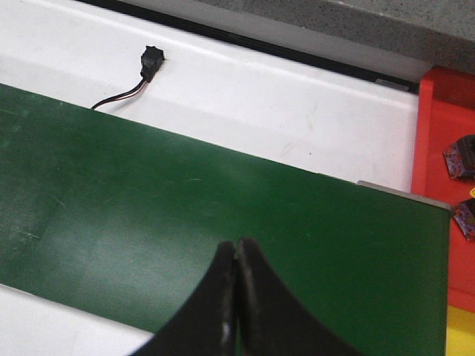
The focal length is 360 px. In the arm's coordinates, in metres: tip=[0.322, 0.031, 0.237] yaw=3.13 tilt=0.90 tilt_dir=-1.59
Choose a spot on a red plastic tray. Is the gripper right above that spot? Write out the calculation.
Red plastic tray: pixel (446, 120)
Spot straight below the gripper: (242, 331)
Gap right in the image: about 0.234 m
Gap up in the image: about 0.217 m
Image right, in the arm's axes = (cos(yaw), sin(yaw)) = (cos(3.13), sin(3.13)) = (-1.000, 0.012)
Image up, in the arm's axes = (-sin(yaw), cos(yaw)) = (-0.012, -1.000)
Move = gap right * image right + gap up * image up = 0.234 * (-1.000, 0.012) + 0.217 * (-0.012, -1.000) = (-0.237, -0.214) m
Goal = tip + move = (0.322, 0.031) + (-0.237, -0.214) = (0.085, -0.183) m
Length of the move = sqrt((-0.237)^2 + (-0.214)^2) = 0.319 m
Lined up (within 0.02 m)? 0.319 >= 0.02, so no
